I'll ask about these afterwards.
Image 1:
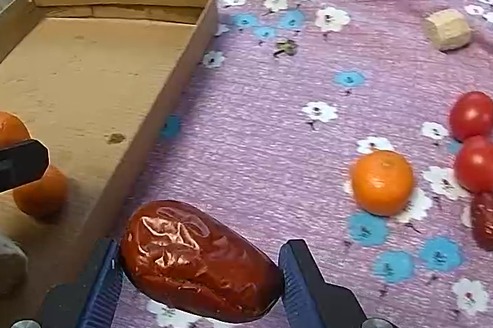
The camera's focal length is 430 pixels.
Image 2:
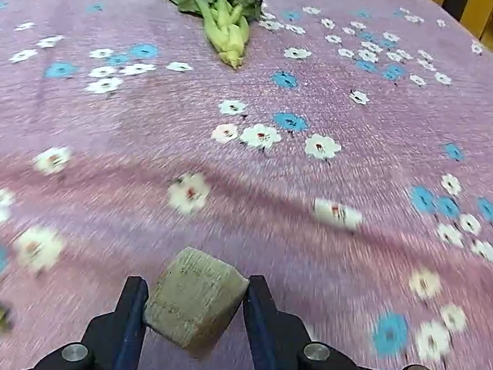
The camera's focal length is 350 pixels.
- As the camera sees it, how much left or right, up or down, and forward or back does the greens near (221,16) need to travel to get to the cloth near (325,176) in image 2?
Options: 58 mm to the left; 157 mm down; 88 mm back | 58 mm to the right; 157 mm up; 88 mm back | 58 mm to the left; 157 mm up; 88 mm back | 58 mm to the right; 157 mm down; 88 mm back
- 58 mm to the right; 157 mm down; 88 mm back
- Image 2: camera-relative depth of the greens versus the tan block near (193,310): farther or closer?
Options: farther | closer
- farther
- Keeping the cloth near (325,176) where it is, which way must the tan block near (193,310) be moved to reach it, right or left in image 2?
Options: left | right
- right
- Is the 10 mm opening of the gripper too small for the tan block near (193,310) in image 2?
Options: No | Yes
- Yes
